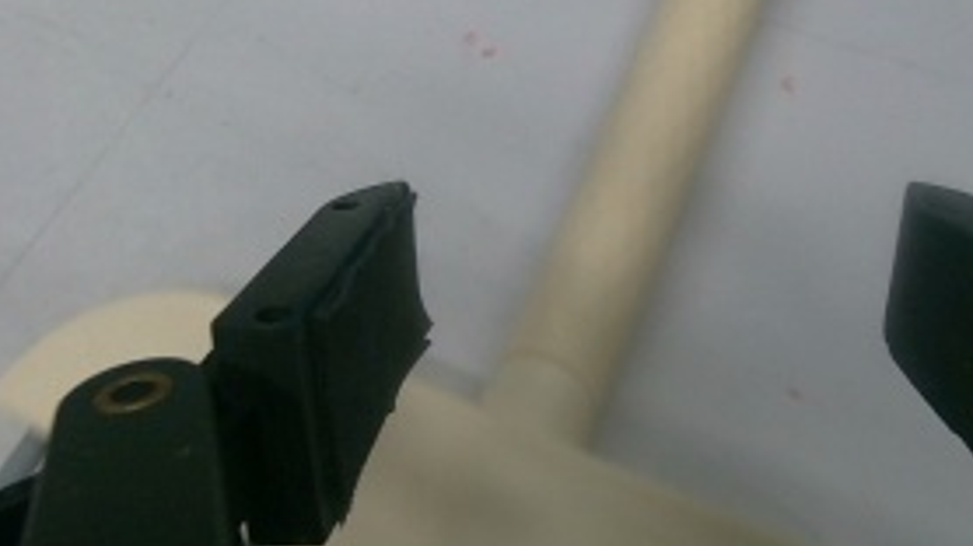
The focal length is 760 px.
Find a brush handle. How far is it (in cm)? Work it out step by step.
Position in the image: (603, 260)
Edges: (605, 127), (695, 166)
Apparent span = sqrt((695 - 605)^2 + (166 - 127)^2) = 98 px
Physical span: about 2.2 cm
Distance = focal length * physical span / apparent span = 760 * 2.2 / 98 = 17.1 cm
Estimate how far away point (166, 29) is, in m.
0.185
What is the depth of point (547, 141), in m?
0.177
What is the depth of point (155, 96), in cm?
17.6
